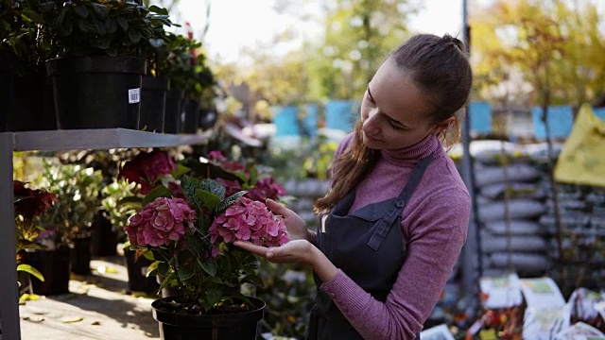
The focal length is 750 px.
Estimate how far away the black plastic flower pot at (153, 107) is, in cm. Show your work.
Edges: (156, 76), (150, 131)
Physical size ≈ 18.7 cm
Size in the image = √((156 - 150)² + (131 - 76)²) = 55 px
Depth = focal length · physical size / size in the image = 750 · 18.7 / 55 = 255.0 cm
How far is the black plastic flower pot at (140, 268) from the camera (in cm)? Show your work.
Edges: (133, 250), (138, 292)
Physical size ≈ 16.2 cm
Size in the image = √((138 - 133)² + (292 - 250)²) = 42 px
Depth = focal length · physical size / size in the image = 750 · 16.2 / 42 = 289.3 cm
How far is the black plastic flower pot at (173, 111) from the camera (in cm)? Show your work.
Edges: (175, 89), (172, 133)
Physical size ≈ 18.3 cm
Size in the image = √((175 - 172)² + (133 - 89)²) = 44 px
Depth = focal length · physical size / size in the image = 750 · 18.3 / 44 = 311.9 cm
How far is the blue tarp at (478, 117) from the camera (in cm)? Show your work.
Edges: (480, 101), (480, 133)
Physical size ≈ 33.7 cm
Size in the image = 133 - 101 = 32 px
Depth = focal length · physical size / size in the image = 750 · 33.7 / 32 = 789.8 cm
